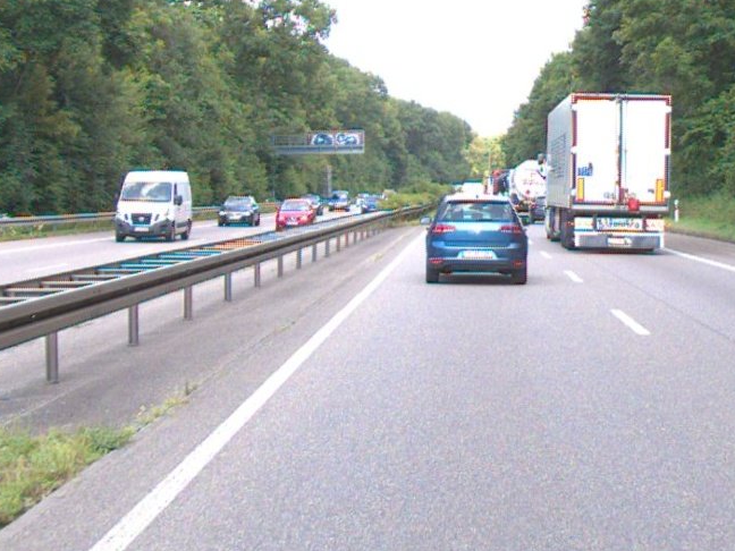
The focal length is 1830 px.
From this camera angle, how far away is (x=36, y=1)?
69741 mm

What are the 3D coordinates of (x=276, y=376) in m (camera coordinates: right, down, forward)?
(-0.73, 0.78, 14.96)

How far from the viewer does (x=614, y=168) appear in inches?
1824

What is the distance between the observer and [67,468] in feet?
32.9

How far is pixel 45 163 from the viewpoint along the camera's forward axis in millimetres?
80094

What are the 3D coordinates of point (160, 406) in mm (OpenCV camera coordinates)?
(-1419, 855, 12842)

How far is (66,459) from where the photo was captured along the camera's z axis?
10.1 m

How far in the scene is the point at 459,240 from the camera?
29676mm

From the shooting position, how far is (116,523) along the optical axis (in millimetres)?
8535

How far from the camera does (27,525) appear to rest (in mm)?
8548

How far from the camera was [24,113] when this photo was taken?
73828 millimetres
